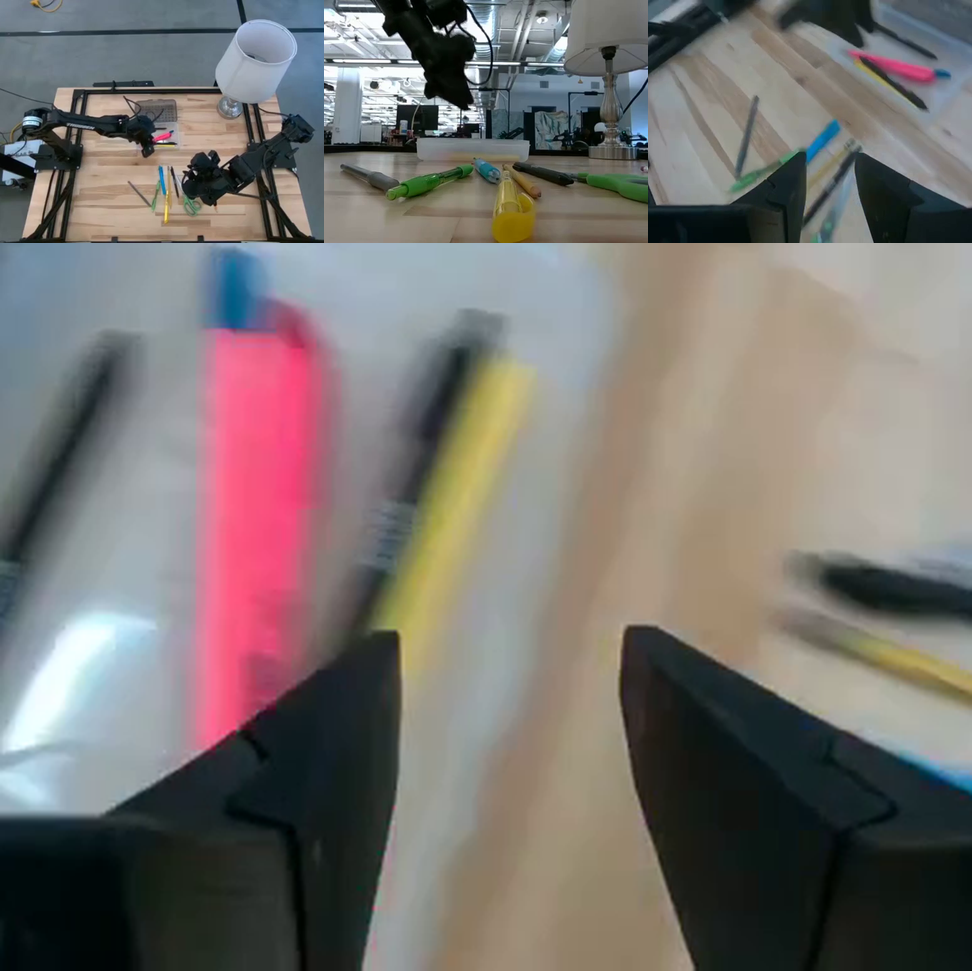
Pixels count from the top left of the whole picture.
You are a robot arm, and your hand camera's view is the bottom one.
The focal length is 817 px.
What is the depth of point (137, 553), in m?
0.20
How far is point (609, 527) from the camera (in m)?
0.23
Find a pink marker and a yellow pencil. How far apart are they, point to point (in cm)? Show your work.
Pink marker: at (265, 495), depth ≈ 19.7 cm
Yellow pencil: at (443, 492), depth ≈ 20.6 cm
Difference across the image ≈ 4.3 cm
Depth difference = 20.6 - 19.7 = 0.9 cm
Straight-line distance = √(difference across the image² + depth difference²) = √(4.3² + 0.9²) = 4.4 cm
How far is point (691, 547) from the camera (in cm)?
22.8
